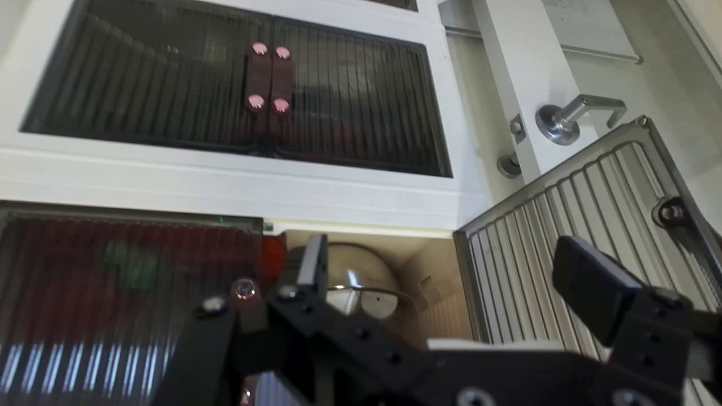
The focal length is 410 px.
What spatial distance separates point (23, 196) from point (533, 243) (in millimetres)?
395

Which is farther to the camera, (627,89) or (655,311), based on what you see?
(627,89)

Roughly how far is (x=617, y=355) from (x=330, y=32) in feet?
1.569

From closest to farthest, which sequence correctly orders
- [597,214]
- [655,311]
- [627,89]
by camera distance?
[655,311], [597,214], [627,89]

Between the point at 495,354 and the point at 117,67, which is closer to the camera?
the point at 495,354

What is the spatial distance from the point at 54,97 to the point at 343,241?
1.046ft

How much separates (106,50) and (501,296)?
0.416 meters

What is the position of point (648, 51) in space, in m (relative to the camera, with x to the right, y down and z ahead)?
(0.953, -0.509, 1.378)

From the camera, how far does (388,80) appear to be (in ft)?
1.616

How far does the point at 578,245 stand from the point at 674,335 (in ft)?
0.187

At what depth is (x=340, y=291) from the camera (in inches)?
18.43

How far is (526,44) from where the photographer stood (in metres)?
0.962

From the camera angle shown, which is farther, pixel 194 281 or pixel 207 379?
pixel 194 281

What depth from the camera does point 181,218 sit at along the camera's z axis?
32.1 cm

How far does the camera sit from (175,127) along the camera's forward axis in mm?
353

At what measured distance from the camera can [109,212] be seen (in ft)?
1.005

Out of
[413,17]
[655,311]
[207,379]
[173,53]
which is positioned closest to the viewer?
[207,379]

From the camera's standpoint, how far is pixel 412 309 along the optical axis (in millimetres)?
554

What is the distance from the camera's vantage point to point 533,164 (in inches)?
31.26

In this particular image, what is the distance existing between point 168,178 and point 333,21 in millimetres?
290

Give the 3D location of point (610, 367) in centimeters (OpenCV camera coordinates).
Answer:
(4.8, 3.2, 8.0)

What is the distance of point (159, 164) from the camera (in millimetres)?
330

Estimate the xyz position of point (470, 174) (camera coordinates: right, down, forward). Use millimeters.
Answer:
(120, -33, 463)
